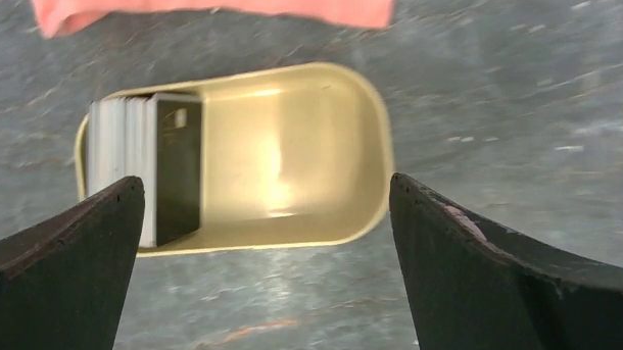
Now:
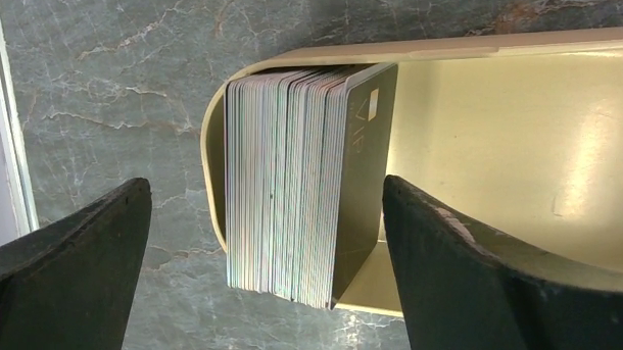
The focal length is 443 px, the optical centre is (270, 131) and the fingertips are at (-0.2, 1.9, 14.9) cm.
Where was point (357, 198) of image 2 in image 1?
[174, 180]
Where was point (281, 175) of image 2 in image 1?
[122, 161]
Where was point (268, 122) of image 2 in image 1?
[113, 125]
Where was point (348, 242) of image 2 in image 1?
[169, 208]
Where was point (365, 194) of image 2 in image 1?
[180, 180]
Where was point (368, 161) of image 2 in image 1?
[180, 155]
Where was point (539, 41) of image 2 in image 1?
[264, 72]
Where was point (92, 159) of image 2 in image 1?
out of view
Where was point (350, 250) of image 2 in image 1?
[173, 215]
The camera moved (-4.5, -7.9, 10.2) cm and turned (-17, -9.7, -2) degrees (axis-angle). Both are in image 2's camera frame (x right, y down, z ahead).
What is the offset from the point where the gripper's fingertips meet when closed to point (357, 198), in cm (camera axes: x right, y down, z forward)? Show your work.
Same point in image 1: (174, 180)
Lens distortion: small
With the camera's turn undone = (174, 180) rotated by (17, 9.7, 2) degrees = (251, 45)
Disparity in y = 45 − 198 = -153 px
Pixels from centre = 45 − 131 = -86 px
Depth = (focal length × move down − pixels from centre × move ahead) ÷ disparity = (443 × (-7.9) − (-86) × 10.2) ÷ (-153) = (-3499.7 − (-877.2)) ÷ (-153) = -2622.5 ÷ (-153) = 17.1 cm
Right of the camera = (x − centre x) × depth ÷ focal length = (357 − 270) × 17.1 ÷ 443 = 3.4 cm
Down from the camera = (y − centre y) × depth ÷ focal length = (198 − 131) × 17.1 ÷ 443 = 2.6 cm
Offset = (right, down, depth) − fingertips = (3.4, 2.6, 17.1) − (-0.2, 1.9, 14.9) = (3.6, 0.7, 2.2) cm
Would the fingertips close on that exact spot? no
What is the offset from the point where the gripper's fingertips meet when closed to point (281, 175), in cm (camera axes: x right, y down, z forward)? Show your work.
Same point in image 1: (122, 161)
Lens distortion: small
With the camera's turn undone = (122, 161) rotated by (17, 9.7, 2) degrees = (201, 25)
Disparity in y = 25 − 175 = -150 px
Pixels from centre = 25 − 131 = -106 px
Depth = (focal length × move down − pixels from centre × move ahead) ÷ disparity = (443 × (-7.9) − (-106) × 10.2) ÷ (-150) = (-3499.7 − (-1081.2)) ÷ (-150) = -2418.5 ÷ (-150) = 16.1 cm
Right of the camera = (x − centre x) × depth ÷ focal length = (281 − 270) × 16.1 ÷ 443 = 0.4 cm
Down from the camera = (y − centre y) × depth ÷ focal length = (175 − 131) × 16.1 ÷ 443 = 1.6 cm
Offset = (right, down, depth) − fingertips = (0.4, 1.6, 16.1) − (-0.2, 1.9, 14.9) = (0.6, -0.3, 1.2) cm
Would the fingertips close on that exact spot? maybe
